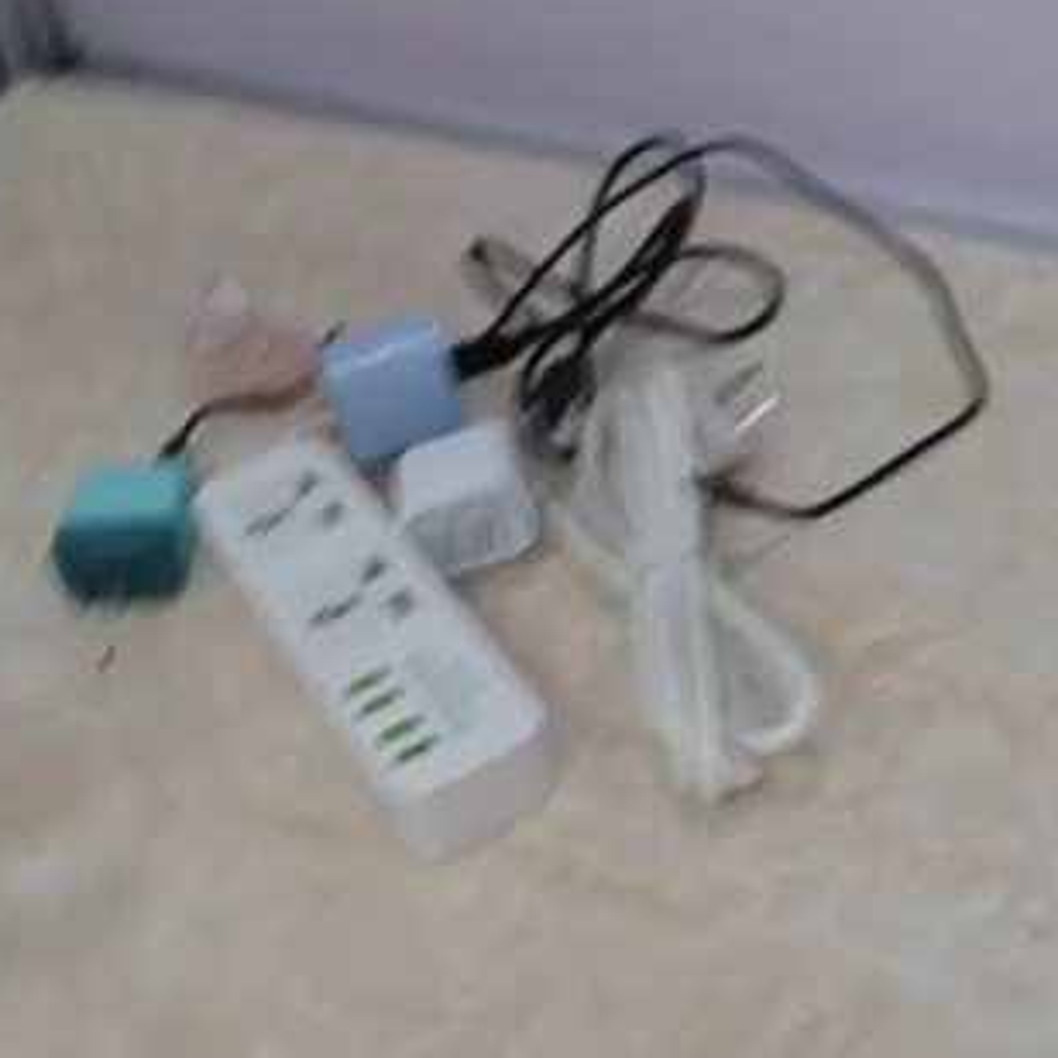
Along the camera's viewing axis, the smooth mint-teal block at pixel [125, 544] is 56.7 centimeters out.
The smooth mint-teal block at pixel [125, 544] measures 4.6 centimeters across.
